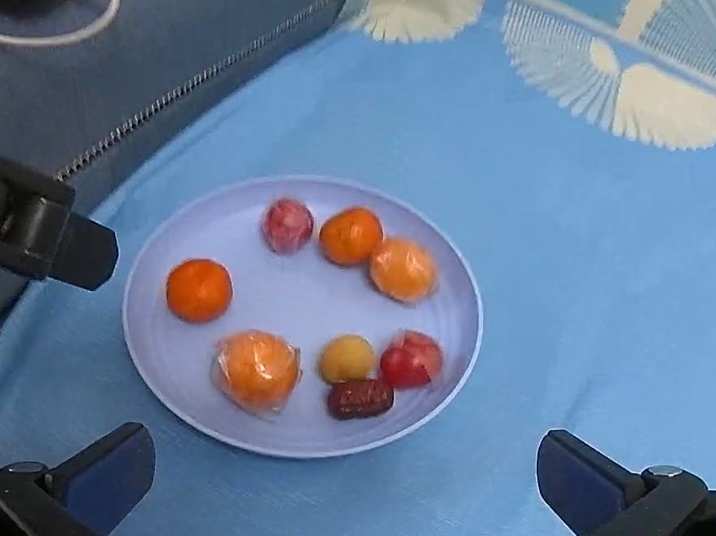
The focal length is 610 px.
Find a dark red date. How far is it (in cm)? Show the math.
Pixel: (360, 400)
Edges: (326, 401), (393, 396)
Size in the image = √((393 − 326)² + (401 − 396)²) = 67 px
Physical size ≈ 3.4 cm
Distance from the camera = focal length × physical size ÷ size in the image = 610 × 3.4 ÷ 67 = 31.0 cm
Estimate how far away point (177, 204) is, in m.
0.394
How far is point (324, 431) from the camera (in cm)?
30.1
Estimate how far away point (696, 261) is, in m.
0.411
